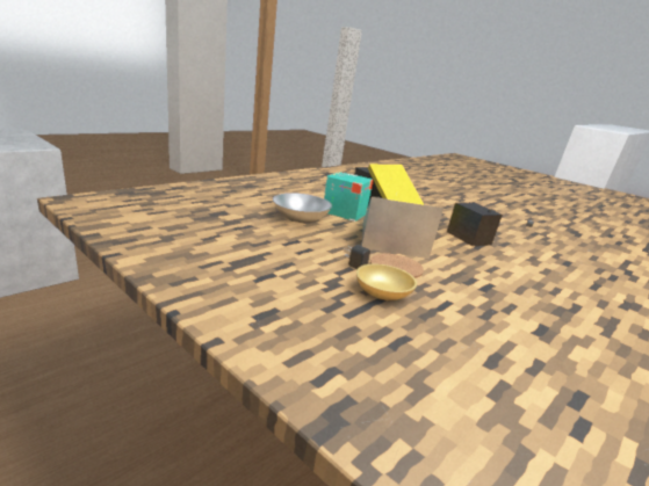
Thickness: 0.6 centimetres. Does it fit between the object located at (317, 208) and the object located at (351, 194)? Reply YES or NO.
YES
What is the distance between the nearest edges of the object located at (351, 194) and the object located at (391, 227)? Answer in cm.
1.0
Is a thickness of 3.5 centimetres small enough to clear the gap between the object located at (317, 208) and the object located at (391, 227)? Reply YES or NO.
YES
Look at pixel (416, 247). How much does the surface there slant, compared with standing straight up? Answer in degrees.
0
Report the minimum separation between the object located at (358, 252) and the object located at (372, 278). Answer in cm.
2.3
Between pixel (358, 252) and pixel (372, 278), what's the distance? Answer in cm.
5.2
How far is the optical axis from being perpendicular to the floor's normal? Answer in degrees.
22
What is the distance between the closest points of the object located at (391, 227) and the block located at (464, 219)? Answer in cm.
5.8
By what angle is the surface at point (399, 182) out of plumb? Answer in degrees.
58
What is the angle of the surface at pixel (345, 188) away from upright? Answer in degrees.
0
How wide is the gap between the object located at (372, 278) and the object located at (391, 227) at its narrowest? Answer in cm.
11.8
